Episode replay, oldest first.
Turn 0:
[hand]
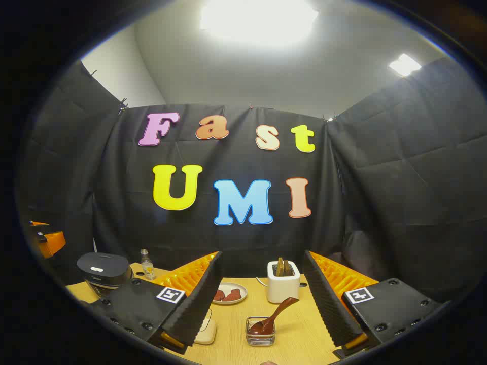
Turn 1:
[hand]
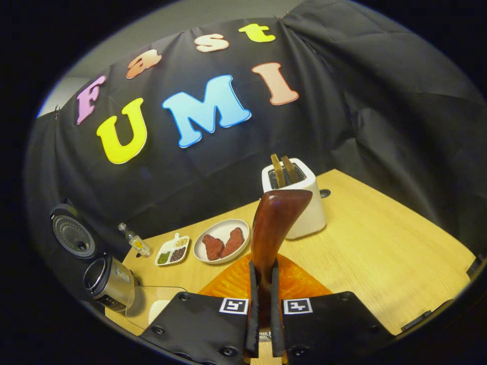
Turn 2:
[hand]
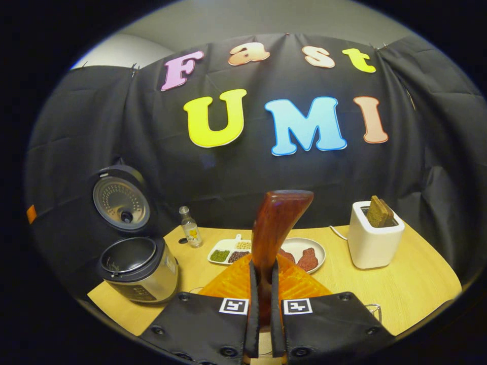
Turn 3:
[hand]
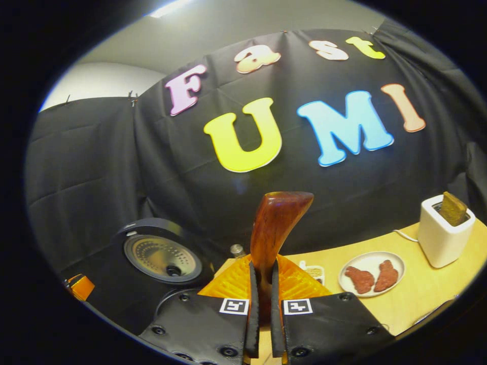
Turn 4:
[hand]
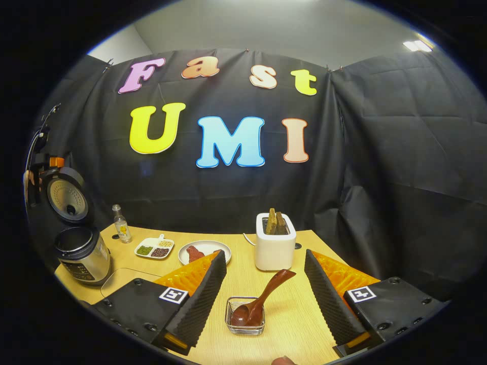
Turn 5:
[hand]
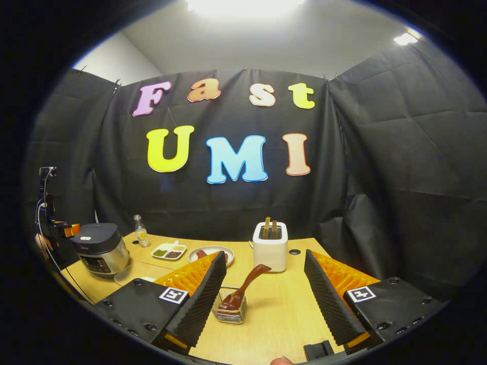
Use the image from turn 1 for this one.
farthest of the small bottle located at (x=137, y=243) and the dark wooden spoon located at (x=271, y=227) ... The small bottle
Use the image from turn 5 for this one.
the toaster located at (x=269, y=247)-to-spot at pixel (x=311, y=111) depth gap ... 54.6 cm
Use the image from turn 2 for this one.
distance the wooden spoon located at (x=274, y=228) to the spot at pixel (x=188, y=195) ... 82.8 cm
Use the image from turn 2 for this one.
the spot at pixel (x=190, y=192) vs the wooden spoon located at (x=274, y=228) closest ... The wooden spoon located at (x=274, y=228)
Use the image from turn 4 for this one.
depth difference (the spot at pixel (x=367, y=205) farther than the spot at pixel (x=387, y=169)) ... 13.4 cm
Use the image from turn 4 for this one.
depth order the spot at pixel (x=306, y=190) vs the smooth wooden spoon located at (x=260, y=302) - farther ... The spot at pixel (x=306, y=190)
